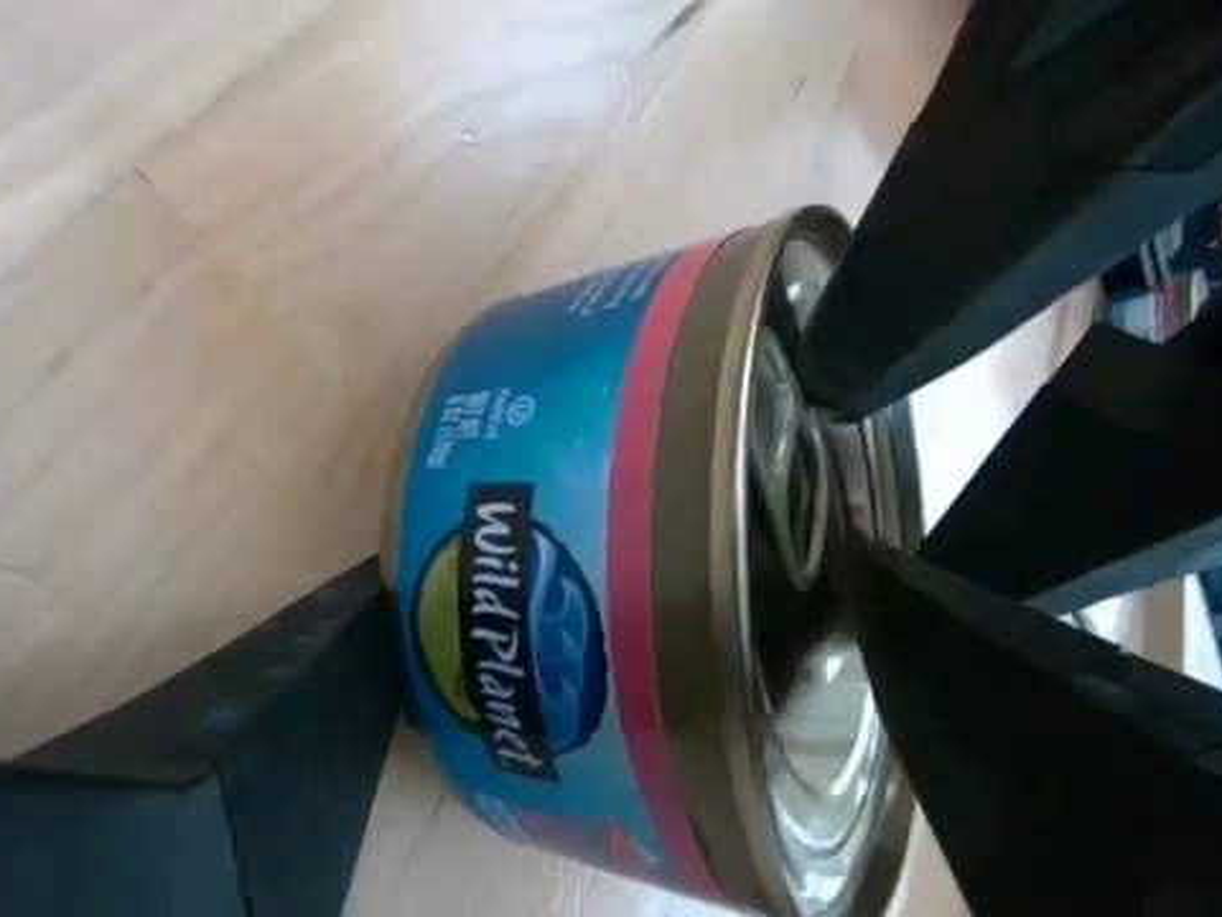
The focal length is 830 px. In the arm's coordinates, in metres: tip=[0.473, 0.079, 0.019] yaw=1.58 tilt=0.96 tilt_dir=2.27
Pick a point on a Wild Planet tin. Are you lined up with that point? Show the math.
Wild Planet tin: at (604, 599)
Where the gripper would land, going straight down: (618, 602)
Offset right in the image ≈ -0.025 m
Offset up in the image ≈ -0.001 m
Image right, in the arm's axes = (cos(yaw), sin(yaw)) = (cos(1.58), sin(1.58)) = (-0.009, 1.000)
Image up, in the arm's axes = (-sin(yaw), cos(yaw)) = (-1.000, -0.009)
Move = offset right × image right + offset up × image up = -0.025 × (-0.009, 1.000) + (-0.001) × (-1.000, -0.009) = (0.001, -0.025) m
New position = tip + move = (0.473, 0.079) + (0.001, -0.025) = (0.474, 0.054) m
Length of the move = √(0.001² + (-0.025)²) = 0.025 m
Lined up (within 0.02 m)? 0.025 ≥ 0.02, so no
